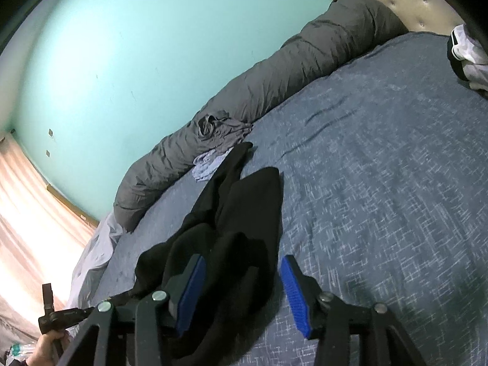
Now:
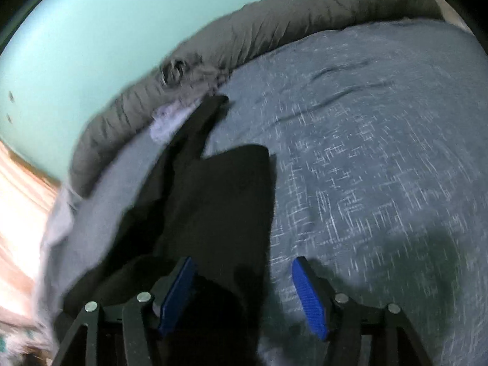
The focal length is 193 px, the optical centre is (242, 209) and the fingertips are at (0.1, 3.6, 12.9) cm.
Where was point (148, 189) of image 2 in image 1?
[201, 204]
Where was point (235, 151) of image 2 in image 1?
[259, 172]
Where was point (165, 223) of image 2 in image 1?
[216, 226]
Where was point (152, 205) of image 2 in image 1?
[205, 213]
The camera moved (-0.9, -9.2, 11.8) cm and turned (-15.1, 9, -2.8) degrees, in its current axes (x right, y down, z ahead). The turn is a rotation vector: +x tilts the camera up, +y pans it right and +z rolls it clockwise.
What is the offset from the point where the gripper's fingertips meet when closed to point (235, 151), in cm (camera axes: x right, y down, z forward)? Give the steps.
Match in image 1: (259, 172)
Lens distortion: small
With the camera's turn undone = (259, 172) rotated by (15.1, -9, 2.8) degrees = (232, 115)
Parallax in y = 115 - 151 = -36 px
Pixels from centre = 115 - 209 = -94 px
Depth = (focal length · move down - pixels from centre · move ahead) / parallax = (193 · (-9.2) - (-94) · 11.8) / (-36) = (-1775.6 - (-1109.2)) / (-36) = -666.4 / (-36) = 18.5 cm
Right of the camera = (x - centre x) · depth / focal length = (235 - 242) · 18.5 / 193 = -0.7 cm
Down from the camera = (y - centre y) · depth / focal length = (151 - 209) · 18.5 / 193 = -5.6 cm
From the fingertips = (right, down, depth) - fingertips = (-0.7, -5.6, 18.5) - (0.1, 3.6, 12.9) = (-0.8, -9.2, 5.6) cm
Between the fingers? no
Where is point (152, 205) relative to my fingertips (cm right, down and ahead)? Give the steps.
Match in image 1: (205, 213)
Lens distortion: small
With the camera's turn undone = (205, 213) rotated by (15.1, -9, 2.8) degrees = (172, 157)
Parallax in y = 157 - 205 = -48 px
Pixels from centre = 157 - 209 = -52 px
Depth = (focal length · move down - pixels from centre · move ahead) / parallax = (193 · (-9.2) - (-52) · 11.8) / (-48) = (-1775.6 - (-613.6)) / (-48) = -1162 / (-48) = 24.2 cm
Right of the camera ≈ -12.4 cm
Down from the camera ≈ -0.5 cm
From the fingertips = (right, down, depth) - fingertips = (-12.4, -0.5, 24.2) - (0.1, 3.6, 12.9) = (-12.5, -4.1, 11.3) cm
Between the fingers? no
